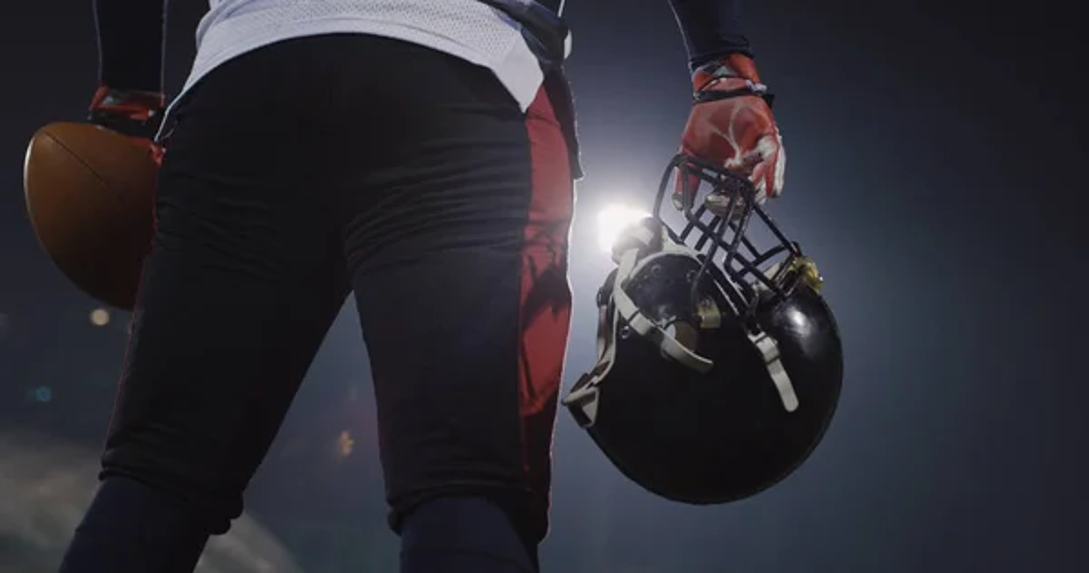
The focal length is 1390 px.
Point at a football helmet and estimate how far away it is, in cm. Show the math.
Position in the image: (708, 347)
Opposite edges: (705, 503), (712, 165)
Size in pixels = sqrt((712 - 705)^2 + (503 - 165)^2) = 338 px
Physical size: about 32.2 cm
Depth = focal length * physical size / size in pixels = 1390 * 32.2 / 338 = 132.4 cm
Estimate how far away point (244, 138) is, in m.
1.196
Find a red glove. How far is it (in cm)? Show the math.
Position in the image: (734, 127)
Opposite edges: (717, 60), (757, 202)
Size in pixels = sqrt((757 - 717)^2 + (202 - 60)^2) = 148 px
Physical size: about 14.5 cm
Depth = focal length * physical size / size in pixels = 1390 * 14.5 / 148 = 136.2 cm
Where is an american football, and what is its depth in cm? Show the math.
Position in the image: (91, 205)
Opposite edges: (68, 122), (122, 309)
Size in pixels = sqrt((122 - 68)^2 + (309 - 122)^2) = 195 px
Physical size: about 20.3 cm
Depth = focal length * physical size / size in pixels = 1390 * 20.3 / 195 = 144.7 cm
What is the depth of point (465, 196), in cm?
113.0
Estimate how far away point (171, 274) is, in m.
1.199
